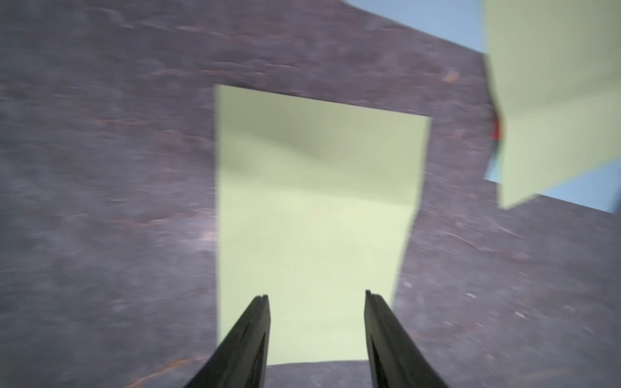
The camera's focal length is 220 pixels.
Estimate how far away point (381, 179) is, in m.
0.164
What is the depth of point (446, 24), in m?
0.145
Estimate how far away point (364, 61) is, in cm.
14.3
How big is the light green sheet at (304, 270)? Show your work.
True size ≈ 20.4 cm
Edge pixels: (294, 362), (323, 101)
Size in pixels = √((323 − 294)² + (362 − 101)²) = 263 px
